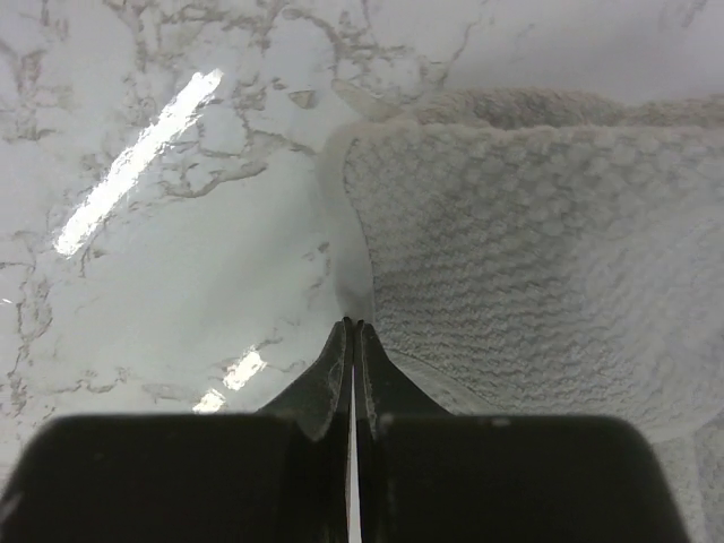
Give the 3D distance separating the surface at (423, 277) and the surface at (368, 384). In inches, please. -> 2.2 inches
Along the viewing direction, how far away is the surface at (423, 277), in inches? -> 5.5 inches
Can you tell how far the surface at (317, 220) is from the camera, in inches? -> 6.0 inches
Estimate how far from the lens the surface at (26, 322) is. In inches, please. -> 5.8 inches
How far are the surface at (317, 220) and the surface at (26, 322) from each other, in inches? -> 4.1 inches
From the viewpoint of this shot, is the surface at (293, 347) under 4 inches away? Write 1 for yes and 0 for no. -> 0
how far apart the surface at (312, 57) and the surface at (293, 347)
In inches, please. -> 3.9 inches
